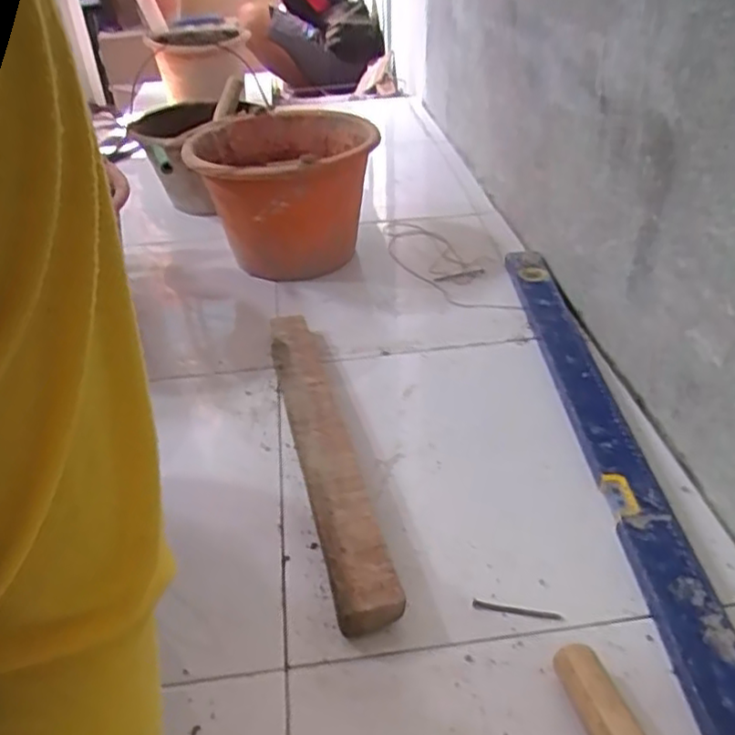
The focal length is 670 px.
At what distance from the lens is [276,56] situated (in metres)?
2.359

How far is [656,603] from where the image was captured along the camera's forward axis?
0.534 meters

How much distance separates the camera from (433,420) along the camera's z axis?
74.6 centimetres

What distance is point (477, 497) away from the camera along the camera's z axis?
66.3cm

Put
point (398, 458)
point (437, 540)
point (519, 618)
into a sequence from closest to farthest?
point (519, 618) → point (437, 540) → point (398, 458)

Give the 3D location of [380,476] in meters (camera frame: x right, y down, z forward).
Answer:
(0.014, 0.112, 0.687)

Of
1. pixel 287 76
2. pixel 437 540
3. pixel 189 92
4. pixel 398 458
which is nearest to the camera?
pixel 437 540

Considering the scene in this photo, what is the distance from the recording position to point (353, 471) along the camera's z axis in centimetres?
64.4

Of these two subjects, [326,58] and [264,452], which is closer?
[264,452]

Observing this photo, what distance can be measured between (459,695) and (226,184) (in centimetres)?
70.8

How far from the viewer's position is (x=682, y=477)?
2.169ft

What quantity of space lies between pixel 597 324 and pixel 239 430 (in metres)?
0.469

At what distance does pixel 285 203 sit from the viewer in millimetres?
926

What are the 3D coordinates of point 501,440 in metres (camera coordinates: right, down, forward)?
(0.144, 0.079, 0.718)

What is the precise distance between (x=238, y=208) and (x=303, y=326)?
0.216 metres

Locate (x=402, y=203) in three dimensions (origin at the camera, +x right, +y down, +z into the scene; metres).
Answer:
(0.073, -0.340, 1.388)

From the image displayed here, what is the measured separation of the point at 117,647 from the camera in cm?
28.7

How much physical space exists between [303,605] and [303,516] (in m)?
0.096

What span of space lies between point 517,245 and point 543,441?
1.677 feet

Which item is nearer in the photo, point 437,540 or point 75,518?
point 75,518

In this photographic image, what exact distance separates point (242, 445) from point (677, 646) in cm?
44.2

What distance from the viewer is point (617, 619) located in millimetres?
541
